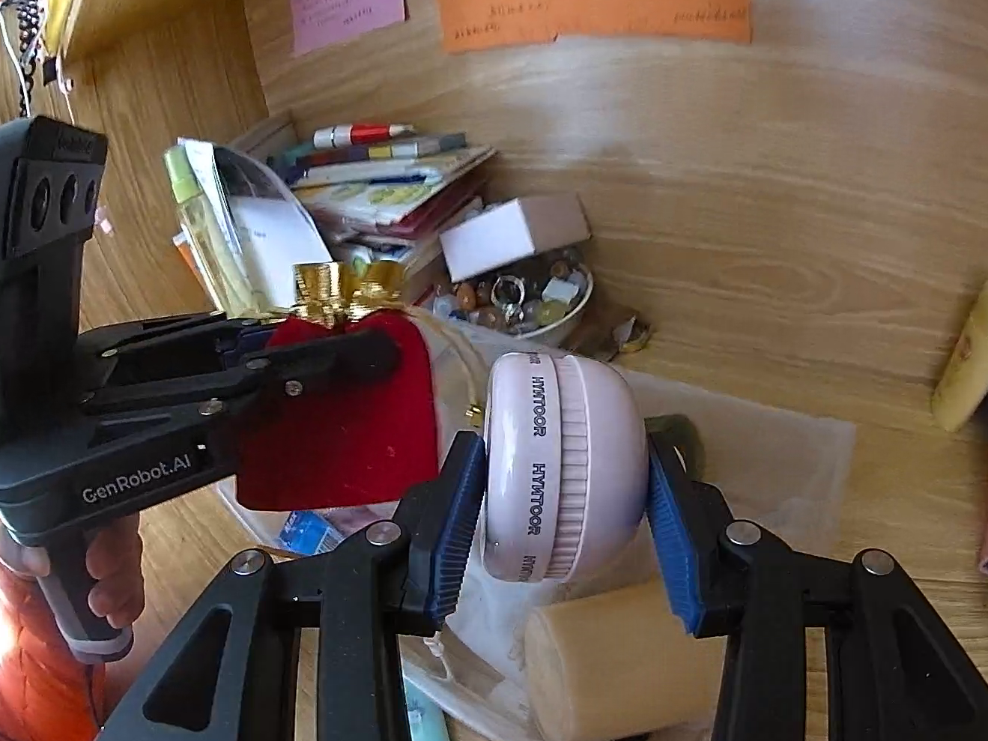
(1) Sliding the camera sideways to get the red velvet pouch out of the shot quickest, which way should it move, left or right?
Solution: Right.
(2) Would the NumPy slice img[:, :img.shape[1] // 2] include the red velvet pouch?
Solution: Yes.
